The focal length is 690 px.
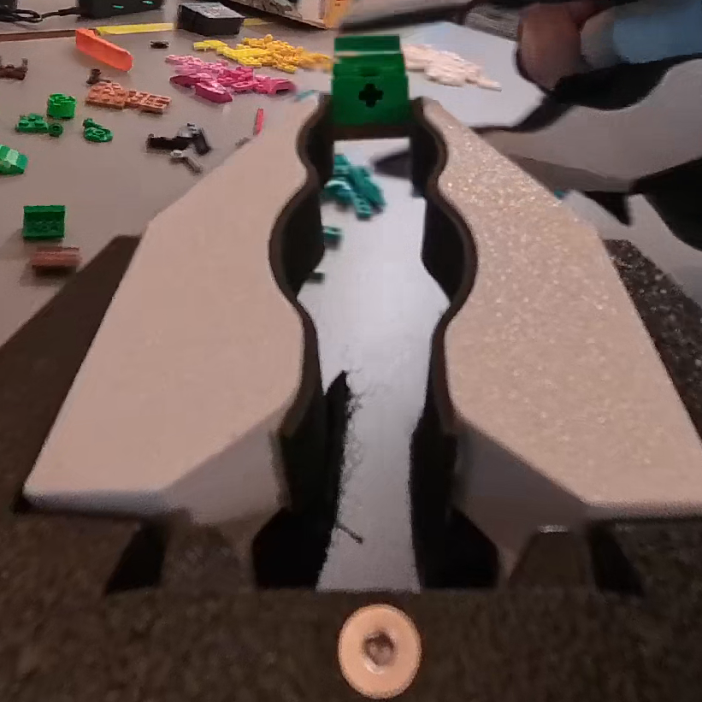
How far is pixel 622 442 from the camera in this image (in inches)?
2.84

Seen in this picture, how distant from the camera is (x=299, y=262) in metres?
0.102

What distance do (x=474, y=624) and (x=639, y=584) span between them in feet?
0.054

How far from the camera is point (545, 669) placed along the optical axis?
2.20 inches

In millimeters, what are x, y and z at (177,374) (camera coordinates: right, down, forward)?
(-19, 1, 79)

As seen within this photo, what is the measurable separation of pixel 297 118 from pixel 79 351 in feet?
0.189

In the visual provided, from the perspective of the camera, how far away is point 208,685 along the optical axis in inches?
2.21

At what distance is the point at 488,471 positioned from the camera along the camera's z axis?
0.074m

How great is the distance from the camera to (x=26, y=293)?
262 mm

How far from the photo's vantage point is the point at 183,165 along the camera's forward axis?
0.377 metres

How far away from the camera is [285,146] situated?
109 mm

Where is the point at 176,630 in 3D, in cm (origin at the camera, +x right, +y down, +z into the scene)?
(-1.3, 1.9, 5.8)

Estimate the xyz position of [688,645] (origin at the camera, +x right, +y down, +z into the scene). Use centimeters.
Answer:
(2.5, 2.0, 5.7)

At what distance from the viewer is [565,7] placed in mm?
201
